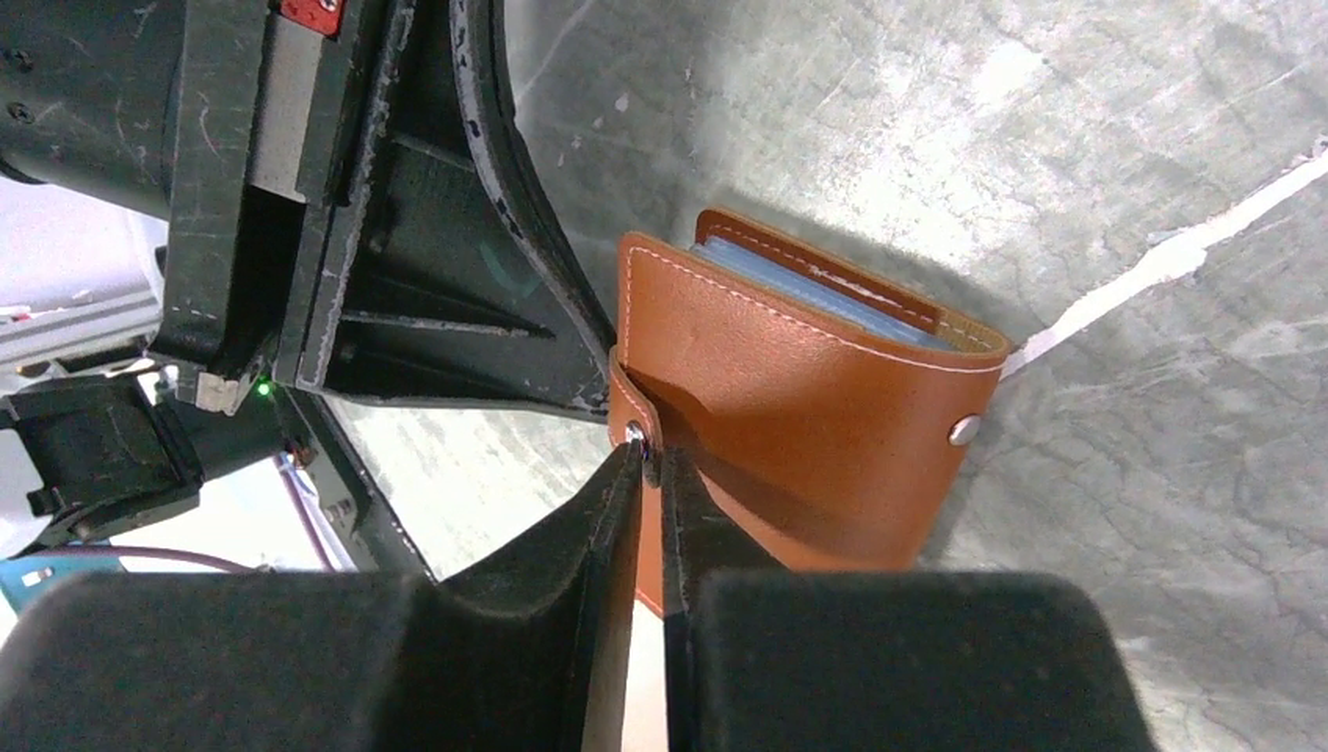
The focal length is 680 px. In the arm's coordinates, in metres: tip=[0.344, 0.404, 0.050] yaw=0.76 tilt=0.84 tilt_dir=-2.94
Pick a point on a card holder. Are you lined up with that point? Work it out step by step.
Card holder: at (813, 376)
Going straight down, the gripper lands at: (745, 404)
Offset right in the image ≈ 0.033 m
Offset up in the image ≈ 0.028 m
Image right, in the arm's axes = (cos(yaw), sin(yaw)) = (cos(0.76), sin(0.76)) = (0.725, 0.689)
Image up, in the arm's axes = (-sin(yaw), cos(yaw)) = (-0.689, 0.725)
Move = offset right × image right + offset up × image up = 0.033 × (0.725, 0.689) + 0.028 × (-0.689, 0.725) = (0.005, 0.043) m
Goal = tip + move = (0.344, 0.404) + (0.005, 0.043) = (0.349, 0.447) m
Length of the move = √(0.005² + 0.043²) = 0.043 m
Lined up (within 0.02 m)? 0.043 ≥ 0.02, so no
